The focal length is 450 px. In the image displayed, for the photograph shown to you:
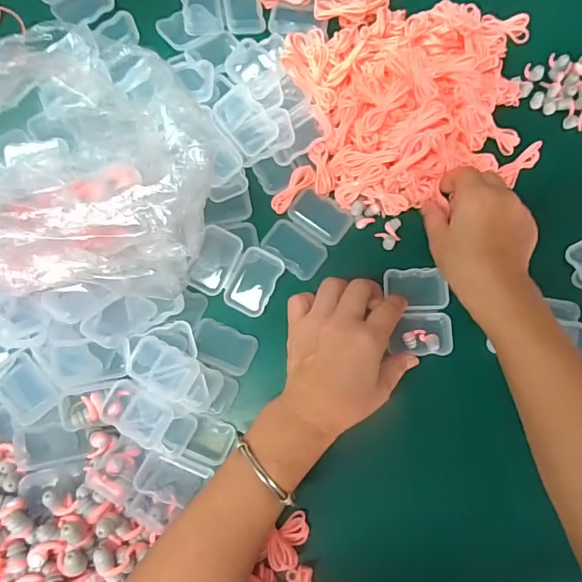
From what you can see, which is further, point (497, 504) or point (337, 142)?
point (337, 142)

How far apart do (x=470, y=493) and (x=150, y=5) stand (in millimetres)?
603

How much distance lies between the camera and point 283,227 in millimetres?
407

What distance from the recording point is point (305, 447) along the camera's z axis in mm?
303

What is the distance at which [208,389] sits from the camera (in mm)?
355

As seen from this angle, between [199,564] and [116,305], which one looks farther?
[116,305]

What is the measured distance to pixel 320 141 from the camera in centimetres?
40.8

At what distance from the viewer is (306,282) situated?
0.401m

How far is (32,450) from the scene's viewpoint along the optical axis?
0.365 meters

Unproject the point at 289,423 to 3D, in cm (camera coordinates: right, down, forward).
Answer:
(-0.1, 9.1, 30.1)

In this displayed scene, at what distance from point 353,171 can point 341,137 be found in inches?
1.19

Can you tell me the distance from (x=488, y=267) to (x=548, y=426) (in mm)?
116

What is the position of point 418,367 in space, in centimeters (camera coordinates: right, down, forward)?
(11.0, 6.7, 38.6)

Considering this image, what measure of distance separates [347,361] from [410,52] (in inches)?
10.14

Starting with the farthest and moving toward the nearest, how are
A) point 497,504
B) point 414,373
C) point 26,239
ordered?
1. point 414,373
2. point 497,504
3. point 26,239

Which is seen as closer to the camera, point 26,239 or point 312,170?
point 26,239

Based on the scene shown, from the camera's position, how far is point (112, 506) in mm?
321

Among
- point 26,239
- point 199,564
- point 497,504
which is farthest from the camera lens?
point 497,504

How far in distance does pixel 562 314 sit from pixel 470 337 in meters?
0.090

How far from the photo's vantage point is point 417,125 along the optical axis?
37.1cm

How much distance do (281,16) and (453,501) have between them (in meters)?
0.463

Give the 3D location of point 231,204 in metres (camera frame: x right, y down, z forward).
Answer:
(-0.053, -0.075, 0.409)

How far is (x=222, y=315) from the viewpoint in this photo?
39.0 cm
